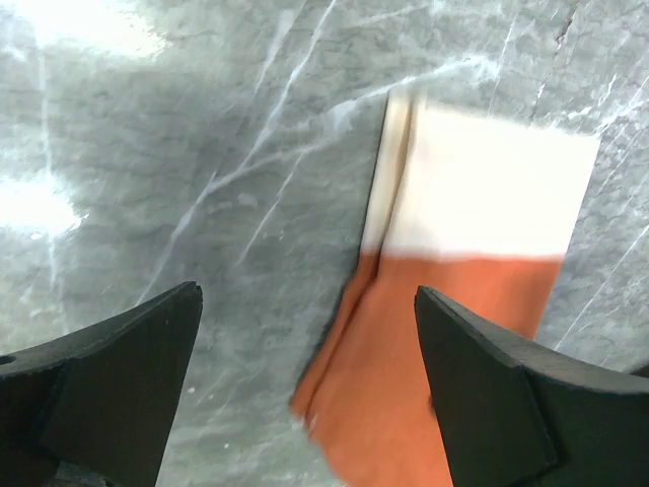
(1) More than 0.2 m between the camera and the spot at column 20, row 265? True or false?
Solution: false
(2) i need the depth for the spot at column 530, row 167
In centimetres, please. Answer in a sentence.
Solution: From the viewpoint of this photo, the spot at column 530, row 167 is 23.3 cm away.
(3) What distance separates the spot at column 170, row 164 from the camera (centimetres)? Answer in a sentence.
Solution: Seen from the camera, the spot at column 170, row 164 lies at a depth of 15.7 cm.
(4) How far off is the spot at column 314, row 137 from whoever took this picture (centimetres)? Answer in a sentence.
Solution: The spot at column 314, row 137 is at a depth of 17.6 cm.
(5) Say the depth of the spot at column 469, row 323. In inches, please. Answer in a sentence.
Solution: The camera is separated from the spot at column 469, row 323 by 4.1 in.
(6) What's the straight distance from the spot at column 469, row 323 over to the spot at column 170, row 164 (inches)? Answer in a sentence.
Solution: The vector from the spot at column 469, row 323 to the spot at column 170, row 164 has a length of 4.9 in.
